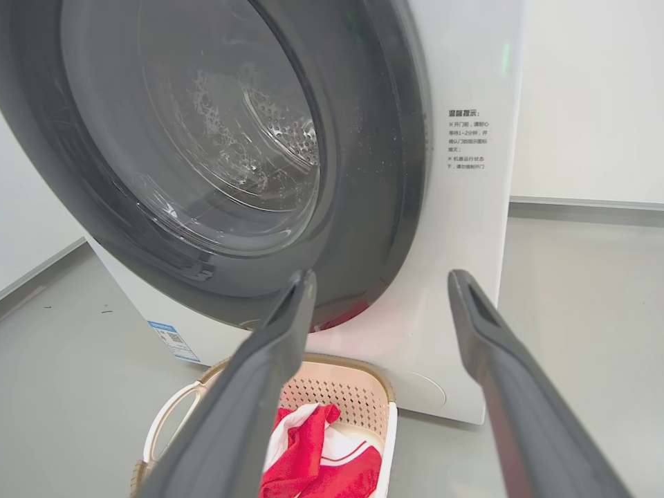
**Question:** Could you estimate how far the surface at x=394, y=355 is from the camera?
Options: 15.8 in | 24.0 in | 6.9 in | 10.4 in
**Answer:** 15.8 in

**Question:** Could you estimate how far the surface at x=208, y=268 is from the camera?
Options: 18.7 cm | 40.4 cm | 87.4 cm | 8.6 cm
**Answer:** 40.4 cm

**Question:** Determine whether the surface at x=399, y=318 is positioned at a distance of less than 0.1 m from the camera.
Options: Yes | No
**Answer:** No

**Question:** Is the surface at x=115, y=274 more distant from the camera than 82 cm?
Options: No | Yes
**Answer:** No

